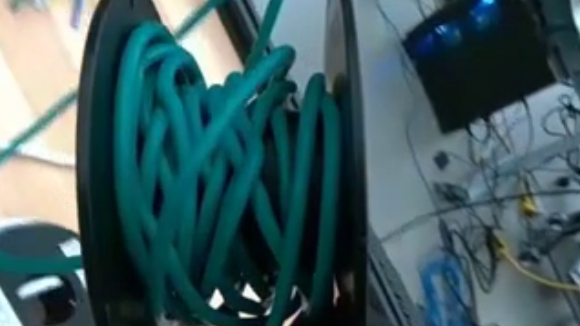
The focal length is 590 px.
### Can you tell if the black spool at 103,204 is more than 170 millimetres away from the camera? True or false?
False.

### I want to know how far the surface at 199,279 is from the camera.
Roughly 101 millimetres.

### Quick one: depth of the surface at 261,272?
Roughly 104 millimetres.

### What's the depth of the surface at 301,232 in this frame?
Roughly 97 millimetres.

